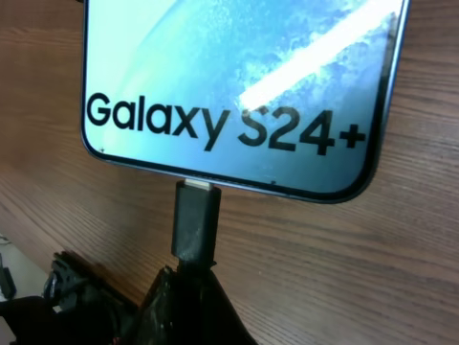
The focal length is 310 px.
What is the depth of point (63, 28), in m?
0.558
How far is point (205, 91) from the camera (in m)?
0.070
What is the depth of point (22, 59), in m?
0.632
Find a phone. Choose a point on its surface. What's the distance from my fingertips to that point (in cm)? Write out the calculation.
Where the fingertips would meet: pixel (194, 285), depth ≈ 9.5 cm
Phone: pixel (237, 86), depth ≈ 6.7 cm
Ahead = object depth − fingertip depth = 6.7 − 9.5 = -2.8 cm
Right of the fingertips ≈ 0.9 cm
Down from the fingertips ≈ -5.3 cm
Total distance = √(ahead² + right² + down²) = √((-2.8)² + 0.9² + (-5.3)²) = 6.1 cm
